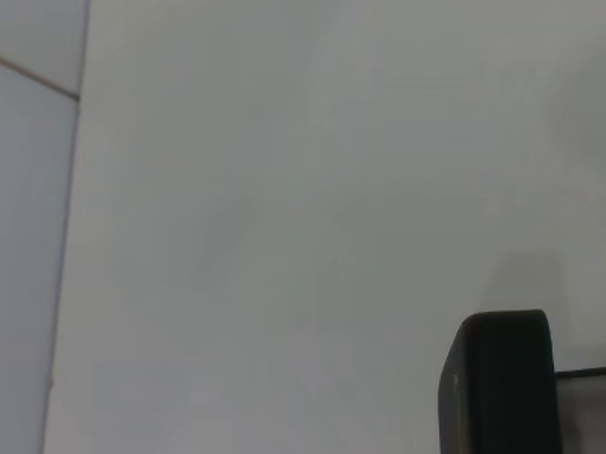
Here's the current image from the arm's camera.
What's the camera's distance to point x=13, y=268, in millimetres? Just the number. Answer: 424
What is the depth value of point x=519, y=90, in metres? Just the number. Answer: 0.317
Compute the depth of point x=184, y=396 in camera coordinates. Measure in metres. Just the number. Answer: 0.379
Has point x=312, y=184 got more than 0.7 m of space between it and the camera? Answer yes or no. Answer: no
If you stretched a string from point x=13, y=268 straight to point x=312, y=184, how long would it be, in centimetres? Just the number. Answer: 15.2
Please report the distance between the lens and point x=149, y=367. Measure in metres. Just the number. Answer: 0.398
